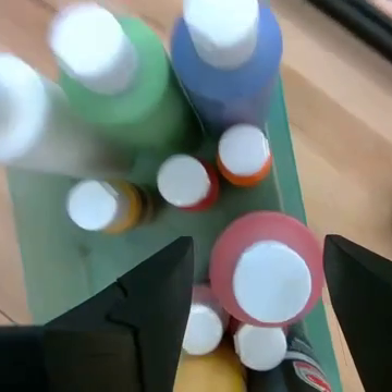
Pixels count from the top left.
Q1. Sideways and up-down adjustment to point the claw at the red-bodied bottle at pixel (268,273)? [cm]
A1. Right 0.2cm and down 1.4cm

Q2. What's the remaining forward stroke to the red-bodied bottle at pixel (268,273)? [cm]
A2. 1.1cm

